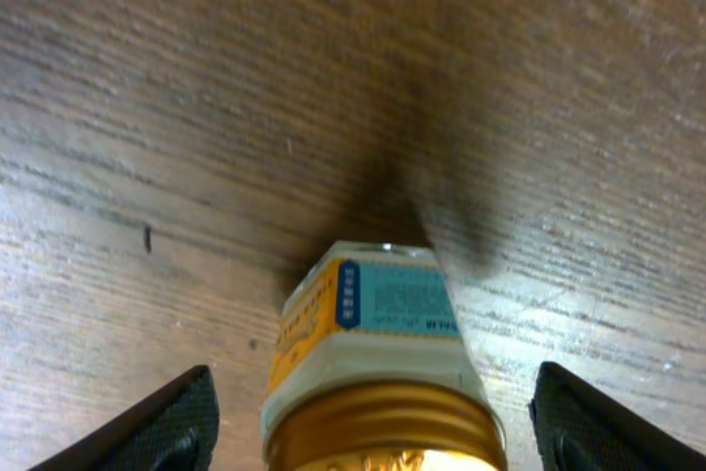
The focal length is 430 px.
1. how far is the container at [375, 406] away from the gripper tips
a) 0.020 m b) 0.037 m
b
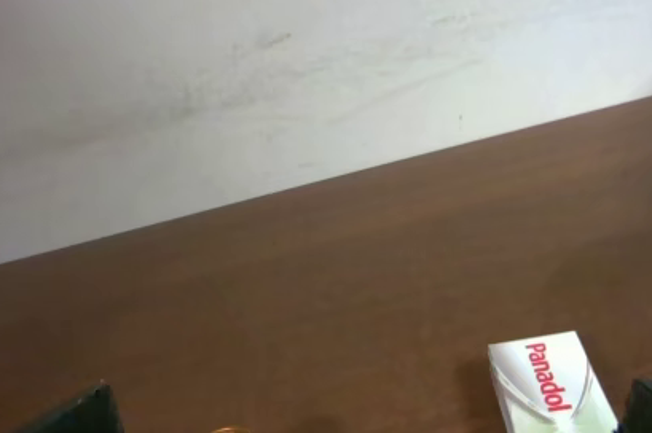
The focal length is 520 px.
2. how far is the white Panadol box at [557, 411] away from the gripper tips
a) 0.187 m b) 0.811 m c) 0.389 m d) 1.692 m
a
